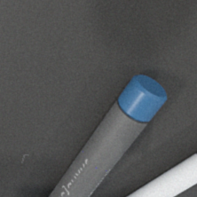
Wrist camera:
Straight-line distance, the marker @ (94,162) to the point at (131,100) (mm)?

roughly 29 mm

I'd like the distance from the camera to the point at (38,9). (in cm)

That's 12 cm.

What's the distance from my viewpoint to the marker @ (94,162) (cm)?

Looks like 14 cm.

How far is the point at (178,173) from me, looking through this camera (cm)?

Roughly 15 cm from the viewpoint.

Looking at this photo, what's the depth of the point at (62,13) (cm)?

Roughly 12 cm.

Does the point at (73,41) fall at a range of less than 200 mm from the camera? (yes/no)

Yes.

